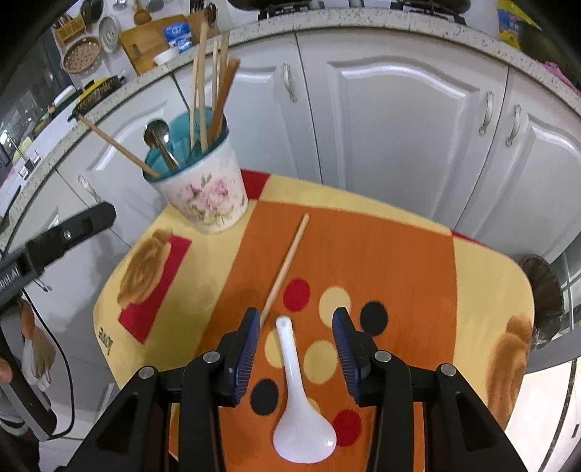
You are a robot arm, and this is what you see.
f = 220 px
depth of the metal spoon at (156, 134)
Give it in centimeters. About 22.2 cm.
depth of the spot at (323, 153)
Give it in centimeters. About 57.9 cm.
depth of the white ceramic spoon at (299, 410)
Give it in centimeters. About 15.6 cm.
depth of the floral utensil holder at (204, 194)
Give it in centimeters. About 23.1 cm.
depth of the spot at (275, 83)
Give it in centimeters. About 43.0 cm.
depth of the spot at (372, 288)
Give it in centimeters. About 21.3 cm.
